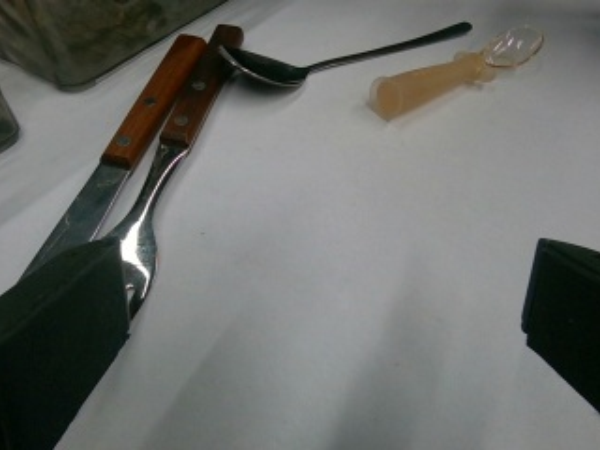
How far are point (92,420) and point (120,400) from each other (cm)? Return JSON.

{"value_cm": 0.8}

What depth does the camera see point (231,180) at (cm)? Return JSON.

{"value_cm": 17.0}

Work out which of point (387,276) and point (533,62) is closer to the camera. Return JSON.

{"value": "point (387,276)"}

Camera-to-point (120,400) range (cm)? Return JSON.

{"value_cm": 11.5}

